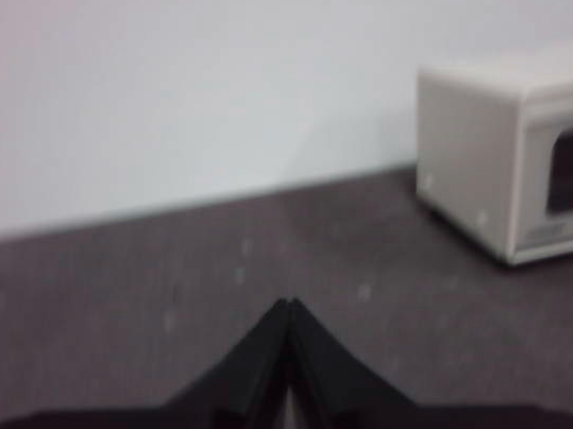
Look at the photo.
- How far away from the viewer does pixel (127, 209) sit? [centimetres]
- Approx. 77.6 cm.
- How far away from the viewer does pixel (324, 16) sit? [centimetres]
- Approx. 72.7 cm.
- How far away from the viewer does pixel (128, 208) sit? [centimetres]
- Approx. 77.5 cm.
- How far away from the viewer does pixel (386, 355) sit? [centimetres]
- Approx. 42.2 cm.
